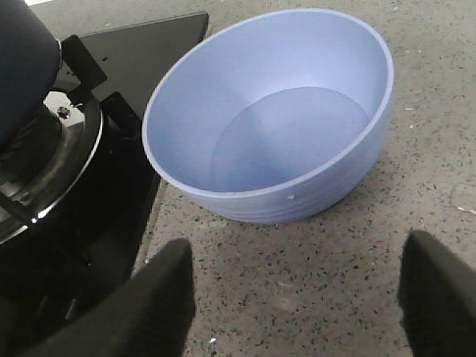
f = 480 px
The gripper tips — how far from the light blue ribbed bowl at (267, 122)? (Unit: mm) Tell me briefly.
I'd put it at 231 mm.
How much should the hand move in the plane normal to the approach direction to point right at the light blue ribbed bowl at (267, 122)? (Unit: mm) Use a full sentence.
Move the gripper 21 mm to the left and 38 mm down.
